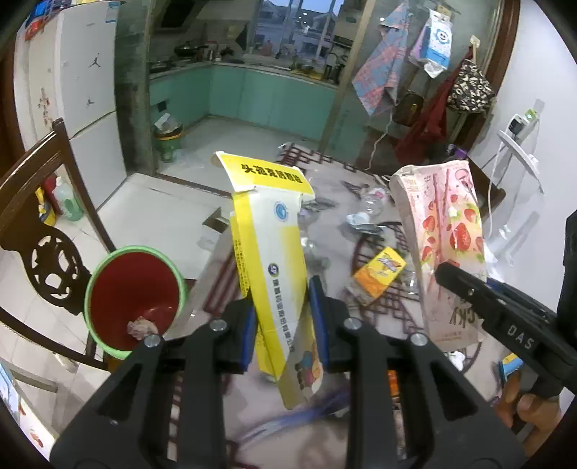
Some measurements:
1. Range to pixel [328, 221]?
49.5 cm
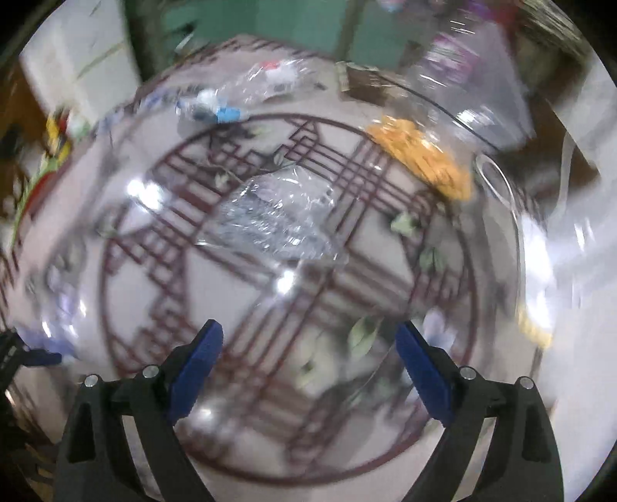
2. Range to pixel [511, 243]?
27.6 cm
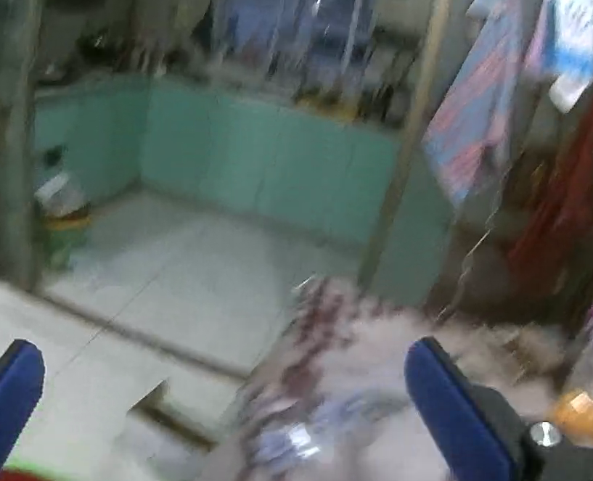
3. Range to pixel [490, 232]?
117.7 cm
